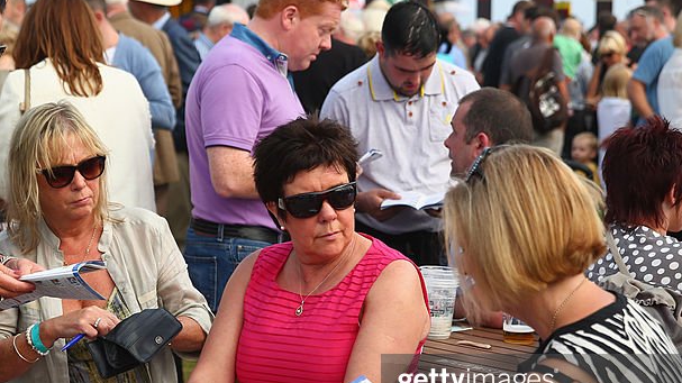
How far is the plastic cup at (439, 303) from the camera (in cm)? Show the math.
Edge pixels: (437, 265), (446, 339)
True span ≈ 23.1 cm
Apparent span = √((446 − 437)² + (339 − 265)²) = 75 px
Focal length ≈ 1150 px
Depth = focal length × true span ÷ apparent span = 1150 × 23.1 ÷ 75 = 354.2 cm
